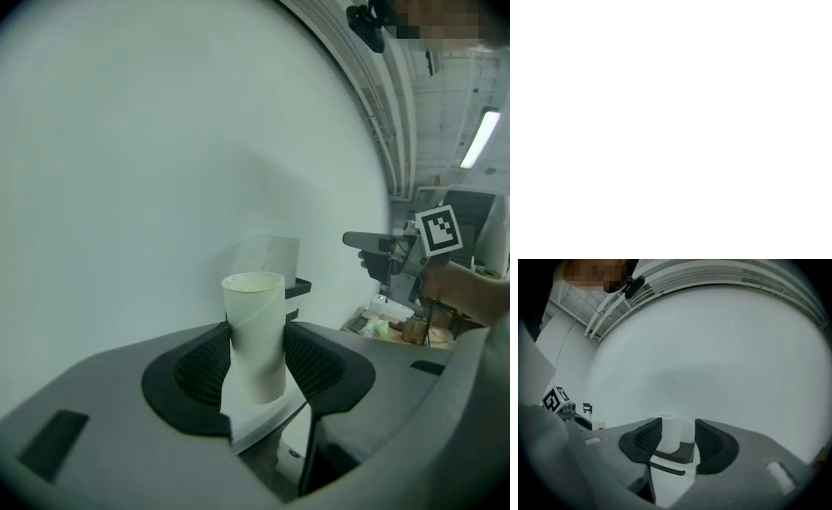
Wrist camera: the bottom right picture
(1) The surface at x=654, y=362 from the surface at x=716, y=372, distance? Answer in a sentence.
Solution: The Euclidean distance from the surface at x=654, y=362 to the surface at x=716, y=372 measures 27.6 cm.
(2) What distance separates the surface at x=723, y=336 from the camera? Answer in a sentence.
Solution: The distance from the camera to the surface at x=723, y=336 comes out to 26.9 cm.
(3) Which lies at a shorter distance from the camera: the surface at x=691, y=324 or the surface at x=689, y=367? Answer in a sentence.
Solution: In this photo, of the surface at x=691, y=324 and the surface at x=689, y=367, the one closer to the camera is the surface at x=689, y=367.
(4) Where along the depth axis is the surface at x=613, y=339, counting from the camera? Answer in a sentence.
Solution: The camera sees the surface at x=613, y=339 at a depth of 76.5 cm.
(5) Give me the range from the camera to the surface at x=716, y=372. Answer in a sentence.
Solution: In this image, the depth of the surface at x=716, y=372 is roughly 24.7 cm.
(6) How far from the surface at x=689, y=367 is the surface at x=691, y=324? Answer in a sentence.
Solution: The segment joining the surface at x=691, y=324 and the surface at x=689, y=367 has a length of 27.1 cm.
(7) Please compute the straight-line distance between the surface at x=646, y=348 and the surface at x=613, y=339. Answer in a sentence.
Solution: The surface at x=613, y=339 lies at a distance from the surface at x=646, y=348 of about 88.1 cm.
